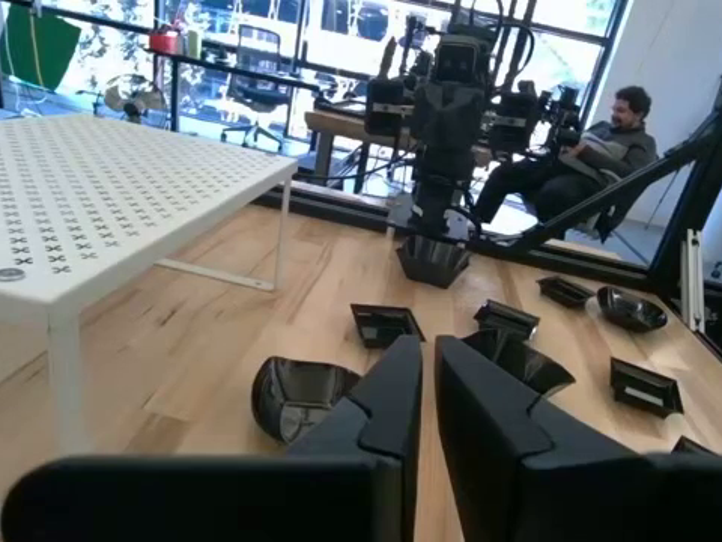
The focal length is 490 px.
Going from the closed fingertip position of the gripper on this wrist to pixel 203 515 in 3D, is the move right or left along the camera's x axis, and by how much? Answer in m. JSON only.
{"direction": "left", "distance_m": 0.027}

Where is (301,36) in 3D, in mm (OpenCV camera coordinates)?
(-413, -1640, 3446)

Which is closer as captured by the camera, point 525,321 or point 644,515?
point 644,515

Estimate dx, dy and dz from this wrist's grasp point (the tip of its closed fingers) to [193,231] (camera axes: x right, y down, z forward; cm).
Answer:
(-10.8, -4.2, 16.6)

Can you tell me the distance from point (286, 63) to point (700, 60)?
3.063 m

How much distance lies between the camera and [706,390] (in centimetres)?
47.5

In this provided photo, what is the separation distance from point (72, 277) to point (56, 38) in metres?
4.597

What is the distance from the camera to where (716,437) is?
0.403m

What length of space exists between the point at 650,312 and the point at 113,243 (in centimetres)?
60.0

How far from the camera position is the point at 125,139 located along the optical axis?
417 millimetres

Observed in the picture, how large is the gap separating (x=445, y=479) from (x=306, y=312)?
0.224 m

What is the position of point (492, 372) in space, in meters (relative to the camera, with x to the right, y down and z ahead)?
(0.023, 0.018, 0.083)

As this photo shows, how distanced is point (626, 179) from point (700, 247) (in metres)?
0.145

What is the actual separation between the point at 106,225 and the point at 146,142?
0.657ft

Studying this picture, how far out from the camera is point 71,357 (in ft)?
0.648

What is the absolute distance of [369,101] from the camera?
21.83 inches

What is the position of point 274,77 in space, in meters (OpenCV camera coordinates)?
(-0.620, -1.395, 3.558)

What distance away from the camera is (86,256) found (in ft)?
0.695

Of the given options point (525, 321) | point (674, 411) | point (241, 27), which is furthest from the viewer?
point (241, 27)

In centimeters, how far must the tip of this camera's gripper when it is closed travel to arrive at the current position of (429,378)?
31.9

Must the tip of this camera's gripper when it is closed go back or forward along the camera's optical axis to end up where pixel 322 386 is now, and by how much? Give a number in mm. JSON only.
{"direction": "forward", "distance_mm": 239}

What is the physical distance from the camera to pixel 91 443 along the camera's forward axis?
29.4 cm

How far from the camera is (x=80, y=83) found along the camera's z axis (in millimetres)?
3922

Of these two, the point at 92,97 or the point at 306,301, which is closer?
the point at 306,301

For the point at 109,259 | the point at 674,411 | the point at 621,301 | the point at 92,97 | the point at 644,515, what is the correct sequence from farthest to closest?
the point at 92,97 > the point at 621,301 > the point at 674,411 > the point at 109,259 > the point at 644,515

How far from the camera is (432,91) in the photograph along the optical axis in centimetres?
52.6
